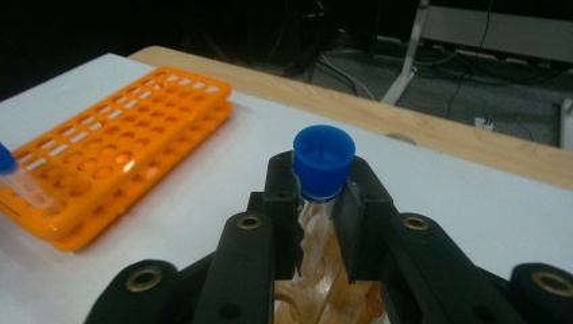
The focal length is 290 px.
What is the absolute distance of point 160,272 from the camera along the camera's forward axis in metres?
0.057

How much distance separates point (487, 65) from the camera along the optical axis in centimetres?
170.7

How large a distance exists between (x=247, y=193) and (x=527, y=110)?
1.653m

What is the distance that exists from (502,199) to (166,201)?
0.329 metres

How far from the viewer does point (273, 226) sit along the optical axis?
77mm

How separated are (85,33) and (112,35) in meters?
0.125

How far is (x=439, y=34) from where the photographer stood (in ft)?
4.651

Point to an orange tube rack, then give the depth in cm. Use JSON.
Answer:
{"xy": [115, 155], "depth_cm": 27.6}

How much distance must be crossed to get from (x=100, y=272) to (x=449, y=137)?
0.409 meters

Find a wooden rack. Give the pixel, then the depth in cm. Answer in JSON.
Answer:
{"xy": [322, 297], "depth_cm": 12.6}

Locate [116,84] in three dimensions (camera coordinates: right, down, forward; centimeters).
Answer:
(-27.2, -12.4, 47.0)

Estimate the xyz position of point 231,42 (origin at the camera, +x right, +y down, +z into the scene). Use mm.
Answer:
(-284, -624, 1535)

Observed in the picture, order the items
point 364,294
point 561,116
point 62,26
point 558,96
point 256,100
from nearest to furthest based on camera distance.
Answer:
1. point 364,294
2. point 256,100
3. point 62,26
4. point 561,116
5. point 558,96

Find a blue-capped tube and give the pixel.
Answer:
(323, 162)

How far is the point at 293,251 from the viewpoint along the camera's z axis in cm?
8.0

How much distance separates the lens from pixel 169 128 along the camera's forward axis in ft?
0.992

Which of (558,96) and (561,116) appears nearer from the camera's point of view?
(561,116)

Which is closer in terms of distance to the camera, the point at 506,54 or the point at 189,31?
the point at 189,31

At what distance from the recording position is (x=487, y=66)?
169.1 centimetres

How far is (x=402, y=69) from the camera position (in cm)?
173.1
